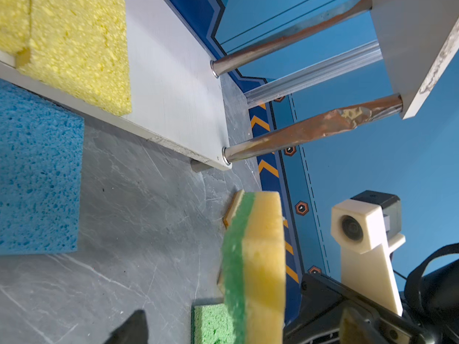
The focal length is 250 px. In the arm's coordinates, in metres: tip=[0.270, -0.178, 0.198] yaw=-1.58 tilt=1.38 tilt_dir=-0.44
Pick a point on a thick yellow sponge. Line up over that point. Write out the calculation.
Thick yellow sponge: at (76, 56)
Going straight down, the gripper lands at: (242, 325)
Gap right in the image ≈ -0.061 m
Gap up in the image ≈ 0.157 m
Image right, in the arm's axes = (cos(yaw), sin(yaw)) = (cos(-1.58), sin(-1.58)) = (-0.009, -1.000)
Image up, in the arm's axes = (-sin(yaw), cos(yaw)) = (1.000, -0.009)
Move = gap right · image right + gap up · image up = -0.061 · (-0.009, -1.000) + 0.157 · (1.000, -0.009) = (0.158, 0.060) m
Target = tip + move = (0.270, -0.178) + (0.158, 0.060) = (0.428, -0.118) m
Length of the move = √(0.158² + 0.060²) = 0.169 m
Lined up before moving (within 0.02 m)? 0.169 ≥ 0.02, so no
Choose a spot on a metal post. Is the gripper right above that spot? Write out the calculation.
Metal post: at (338, 120)
Going straight down, the gripper lands at: (242, 325)
Gap right in the image ≈ 0.181 m
Gap up in the image ≈ 0.266 m
Image right, in the arm's axes = (cos(yaw), sin(yaw)) = (cos(-1.58), sin(-1.58)) = (-0.009, -1.000)
Image up, in the arm's axes = (-sin(yaw), cos(yaw)) = (1.000, -0.009)
Move = gap right · image right + gap up · image up = 0.181 · (-0.009, -1.000) + 0.266 · (1.000, -0.009) = (0.264, -0.183) m
Target = tip + move = (0.270, -0.178) + (0.264, -0.183) = (0.534, -0.361) m
Length of the move = √(0.264² + (-0.183)²) = 0.321 m
Lined up (within 0.02 m)? 0.321 ≥ 0.02, so no
